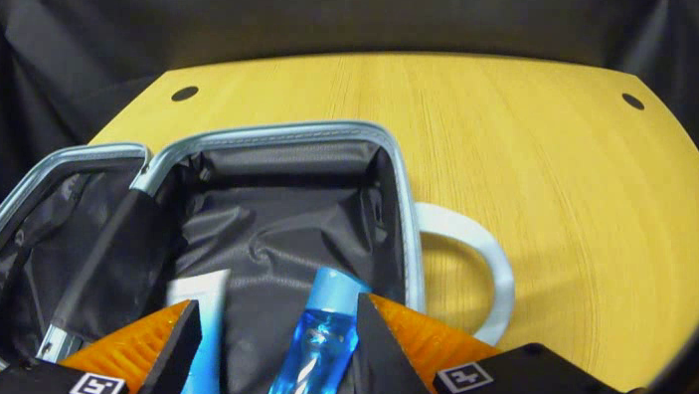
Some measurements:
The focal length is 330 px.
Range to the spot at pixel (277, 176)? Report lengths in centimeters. 31 cm
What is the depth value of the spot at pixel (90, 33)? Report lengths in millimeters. 437 mm
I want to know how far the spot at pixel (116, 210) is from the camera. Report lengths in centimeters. 22 cm
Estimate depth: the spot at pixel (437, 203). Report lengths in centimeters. 32 cm
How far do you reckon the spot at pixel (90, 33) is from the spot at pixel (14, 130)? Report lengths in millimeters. 345 mm
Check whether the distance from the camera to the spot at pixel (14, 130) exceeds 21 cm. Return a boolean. true
